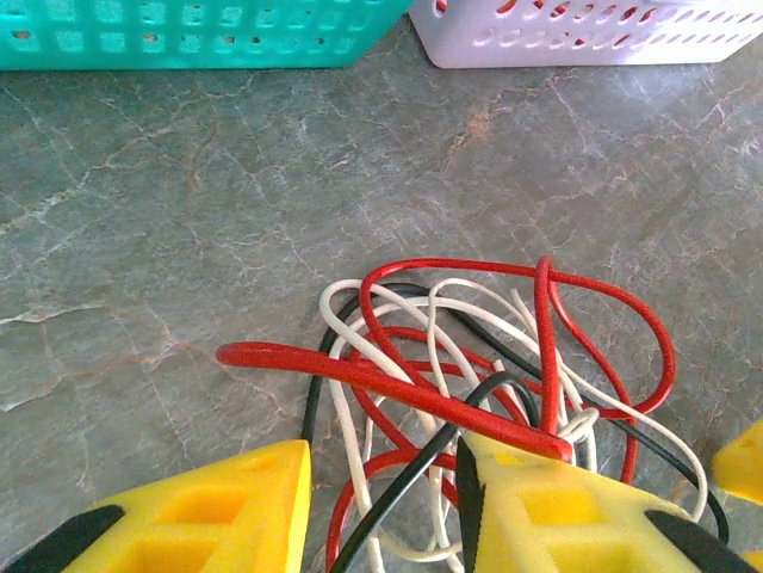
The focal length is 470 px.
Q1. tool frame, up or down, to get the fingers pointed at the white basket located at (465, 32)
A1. Up.

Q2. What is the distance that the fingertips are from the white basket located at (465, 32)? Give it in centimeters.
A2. 17 centimeters.

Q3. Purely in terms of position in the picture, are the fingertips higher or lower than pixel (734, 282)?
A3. Lower.

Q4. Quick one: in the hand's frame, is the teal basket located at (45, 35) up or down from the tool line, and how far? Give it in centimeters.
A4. 8 centimeters up.

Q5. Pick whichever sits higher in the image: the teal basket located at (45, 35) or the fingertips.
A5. The teal basket located at (45, 35).

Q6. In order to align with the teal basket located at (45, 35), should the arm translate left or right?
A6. Left.

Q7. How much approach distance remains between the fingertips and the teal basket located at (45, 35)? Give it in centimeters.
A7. 7 centimeters.

